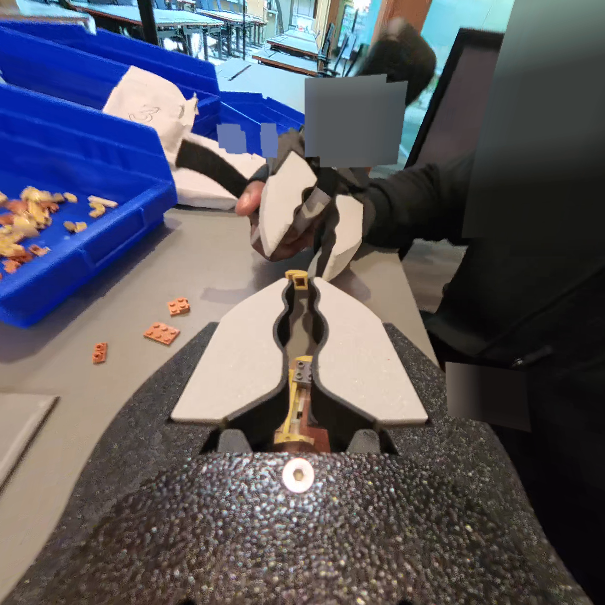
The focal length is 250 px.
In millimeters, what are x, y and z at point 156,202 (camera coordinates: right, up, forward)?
(-160, 109, 278)

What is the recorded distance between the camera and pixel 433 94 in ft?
2.137

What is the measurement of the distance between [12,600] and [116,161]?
37.1cm

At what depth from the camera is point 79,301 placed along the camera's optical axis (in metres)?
0.229

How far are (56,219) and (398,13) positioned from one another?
1.546 meters

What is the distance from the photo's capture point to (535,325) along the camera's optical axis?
0.240 m

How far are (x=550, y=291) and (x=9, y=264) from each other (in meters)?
0.492

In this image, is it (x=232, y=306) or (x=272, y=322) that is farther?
(x=232, y=306)

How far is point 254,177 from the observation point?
203 mm

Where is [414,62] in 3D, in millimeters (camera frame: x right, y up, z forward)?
(71, 152, 161)

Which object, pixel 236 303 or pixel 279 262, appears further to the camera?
pixel 279 262

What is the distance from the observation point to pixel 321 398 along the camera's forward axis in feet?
0.229

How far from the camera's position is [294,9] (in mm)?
4753

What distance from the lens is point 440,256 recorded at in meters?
2.050

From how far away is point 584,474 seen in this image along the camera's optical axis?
0.599 ft

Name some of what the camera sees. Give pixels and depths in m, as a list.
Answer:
- grey bench [209, 262]: 0.296 m

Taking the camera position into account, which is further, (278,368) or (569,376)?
(569,376)

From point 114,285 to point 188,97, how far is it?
53.4cm
